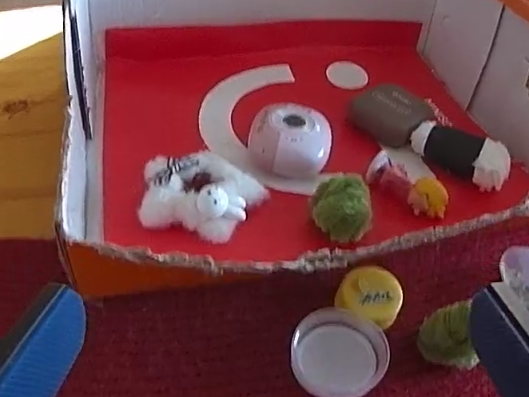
Width of the yellow cap at pixel column 369, row 298 please.
=> approximately 3.0 cm
Which is farther out, the white plush at pixel column 196, row 200 or the white lid at pixel column 340, row 354?
=> the white plush
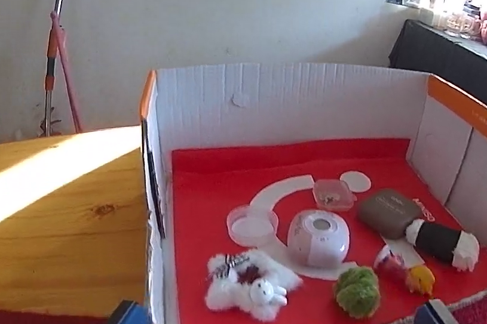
Width of the white plush at pixel column 247, row 283 please.
=> approximately 5.7 cm
Which is farther out, the wooden table at pixel column 41, row 197 or the black-and-white plush at pixel column 444, row 244?
=> the wooden table
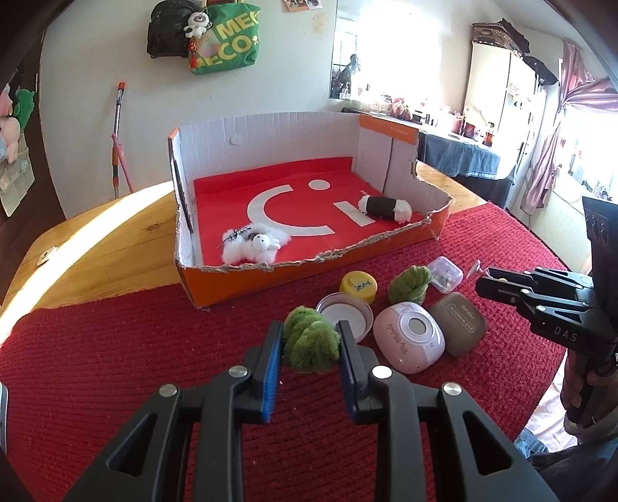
Which is farther out, the green pom at pixel column 311, row 344 or the brown eye-shadow compact at pixel column 460, row 324?
=> the brown eye-shadow compact
